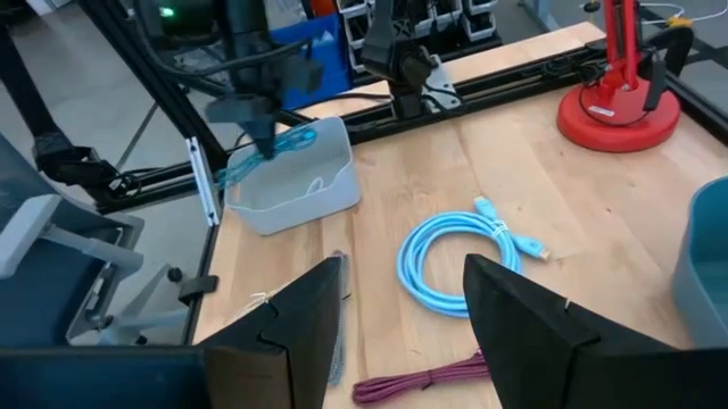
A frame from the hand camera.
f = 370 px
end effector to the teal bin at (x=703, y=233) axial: 21 centimetres
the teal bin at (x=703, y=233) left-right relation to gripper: right
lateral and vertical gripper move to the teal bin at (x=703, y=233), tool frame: 30 centimetres right, then 9 centimetres down
